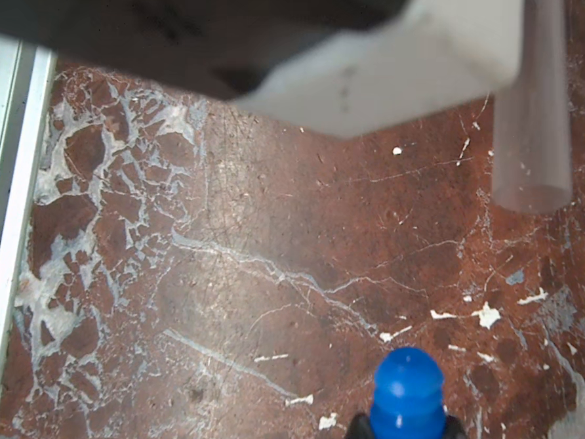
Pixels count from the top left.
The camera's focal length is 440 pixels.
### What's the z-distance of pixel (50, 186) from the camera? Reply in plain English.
Pixel (50, 186) lies at roughly 0.25 meters from the camera.

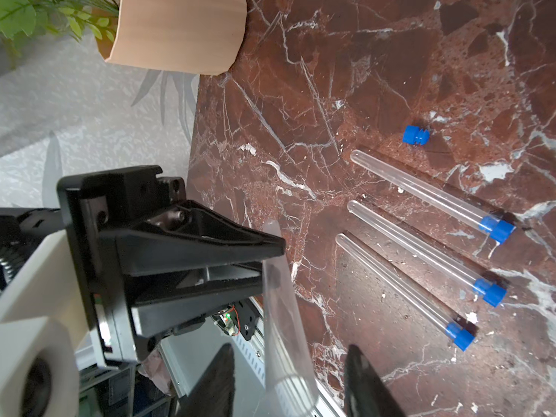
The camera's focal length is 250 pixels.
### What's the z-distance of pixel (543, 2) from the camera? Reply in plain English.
Pixel (543, 2) lies at roughly 0.18 meters from the camera.

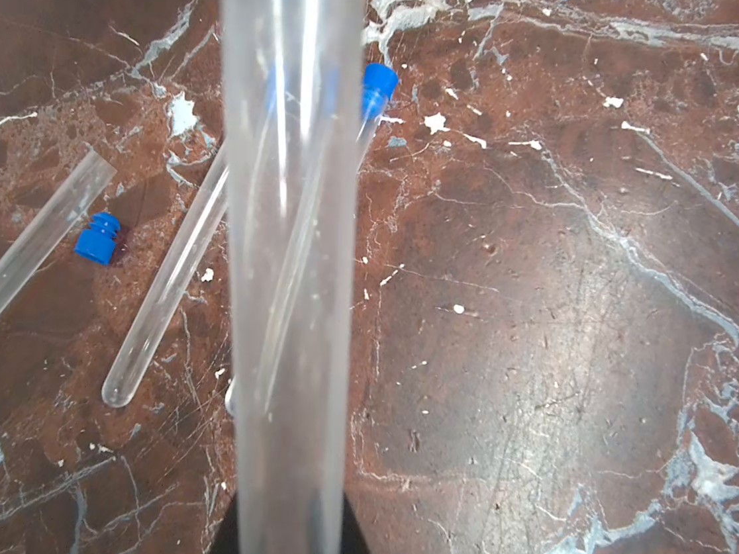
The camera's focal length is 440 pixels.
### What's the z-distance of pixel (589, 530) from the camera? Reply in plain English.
Pixel (589, 530) lies at roughly 0.20 meters from the camera.

